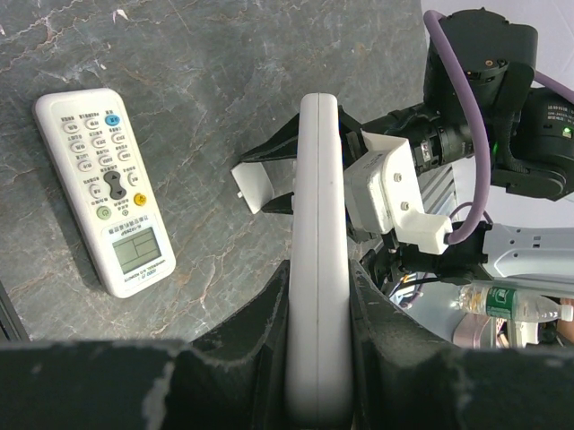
whats closer to the camera the surface at (316, 117) or the surface at (568, 141)
Answer:
The surface at (316, 117)
Depth of the surface at (404, 36) minus depth of the surface at (425, 243)? Round it. Say it as you would aloud.
Answer:
Thirty-nine centimetres
How far away from the viewer does the surface at (241, 296) sit? Round it. Say it as you would aloud.
Answer:
Thirty-seven centimetres
Quick one: depth of the surface at (226, 215)? Round it. Say it as you would aloud.
Answer:
Thirty-five centimetres
Compute the depth of the surface at (229, 113) in camera coordinates. Round it. Say it as you would aloud.
Answer:
Thirty-five centimetres
Between the surface at (568, 141) and the surface at (425, 243), what's the distance? Round it. Say it as you would aloud.
Answer:
Fourteen centimetres
what's the real distance the surface at (404, 36) to the surface at (226, 215)
Round it. Say it as you would aloud.
Answer:
Forty-seven centimetres
Find the real distance, not the image one, between the surface at (229, 113) and the surface at (316, 117). Round it. Say it as you would aloud.
Answer:
Twenty-two centimetres
